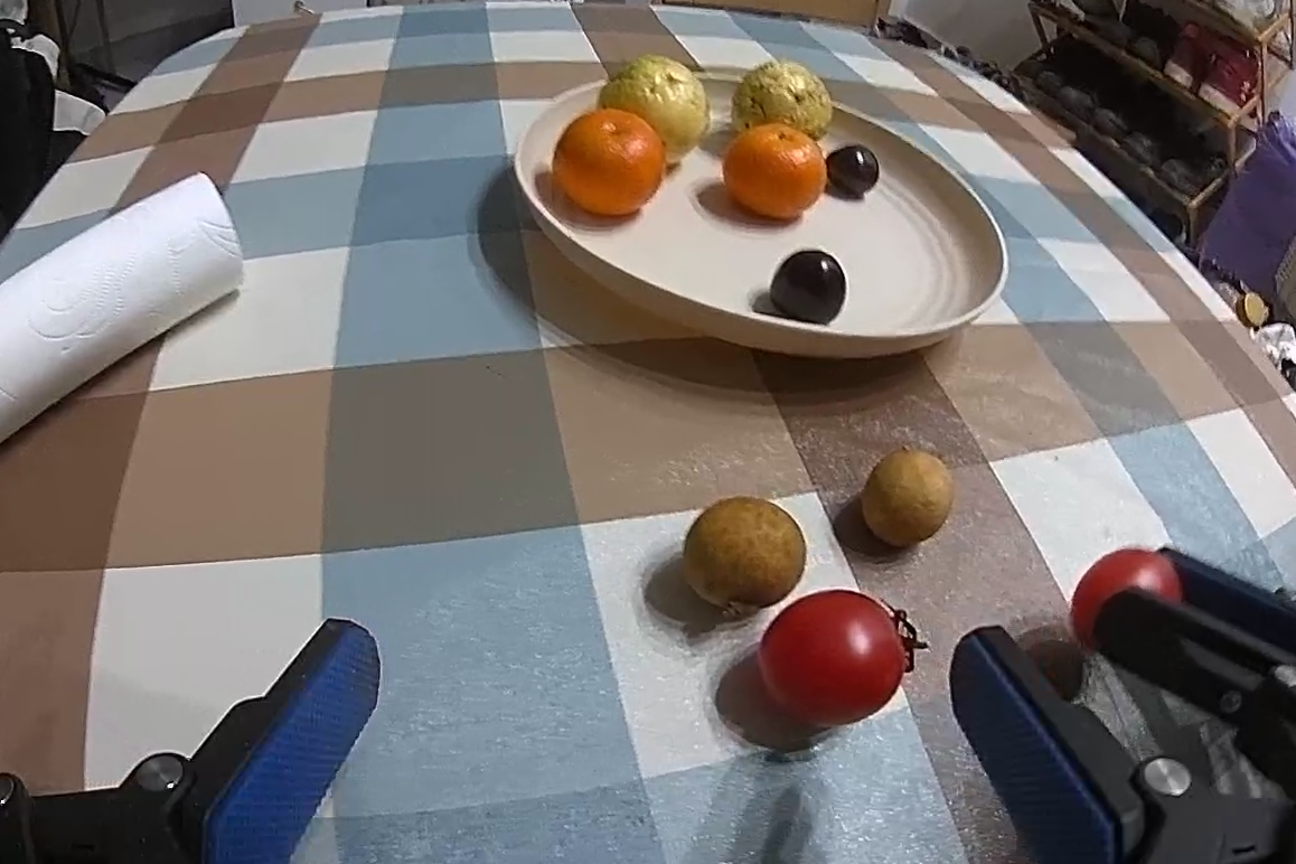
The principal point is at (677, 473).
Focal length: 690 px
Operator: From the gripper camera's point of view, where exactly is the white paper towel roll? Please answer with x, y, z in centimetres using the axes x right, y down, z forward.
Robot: (-15.5, -5.1, 16.5)
